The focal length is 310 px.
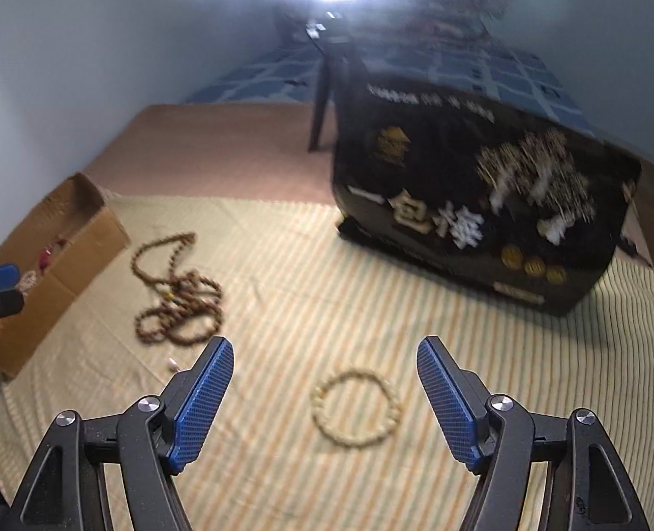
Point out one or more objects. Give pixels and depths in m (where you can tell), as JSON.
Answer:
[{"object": "black printed bag", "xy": [484, 205], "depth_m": 0.202}, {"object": "cream bead bracelet", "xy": [357, 408]}, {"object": "striped cloth", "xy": [280, 276], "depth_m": 0.272}]

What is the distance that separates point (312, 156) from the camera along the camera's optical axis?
1.293ft

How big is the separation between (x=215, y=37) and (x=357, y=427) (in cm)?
95.6

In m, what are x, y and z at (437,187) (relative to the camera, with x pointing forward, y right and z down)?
(0.215, 0.081, -0.057)

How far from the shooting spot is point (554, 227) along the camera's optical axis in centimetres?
17.6

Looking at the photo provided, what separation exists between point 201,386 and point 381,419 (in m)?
0.15

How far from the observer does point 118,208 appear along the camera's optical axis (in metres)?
0.37

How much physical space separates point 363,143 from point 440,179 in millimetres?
65

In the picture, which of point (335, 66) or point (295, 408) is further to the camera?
point (335, 66)

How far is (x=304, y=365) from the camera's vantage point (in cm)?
22.0

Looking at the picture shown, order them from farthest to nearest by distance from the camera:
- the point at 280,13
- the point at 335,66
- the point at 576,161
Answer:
the point at 280,13
the point at 335,66
the point at 576,161

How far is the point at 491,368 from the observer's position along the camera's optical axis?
0.661 feet

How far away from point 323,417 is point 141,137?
1.950 feet

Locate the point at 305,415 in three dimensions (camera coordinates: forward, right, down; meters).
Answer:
(0.197, -0.015, 0.103)

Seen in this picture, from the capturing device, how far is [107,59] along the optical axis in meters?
0.42

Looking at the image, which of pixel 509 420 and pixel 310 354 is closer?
pixel 509 420

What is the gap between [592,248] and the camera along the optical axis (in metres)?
0.16

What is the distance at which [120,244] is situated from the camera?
308 millimetres
